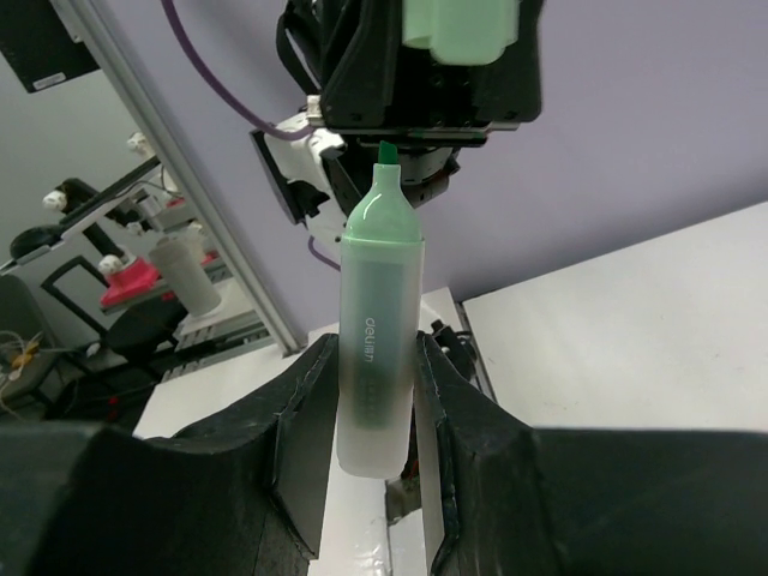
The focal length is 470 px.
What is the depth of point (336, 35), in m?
0.166
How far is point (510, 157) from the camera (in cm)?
73.0
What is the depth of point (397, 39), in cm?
11.9
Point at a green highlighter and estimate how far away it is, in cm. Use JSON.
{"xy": [381, 276], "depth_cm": 13.2}
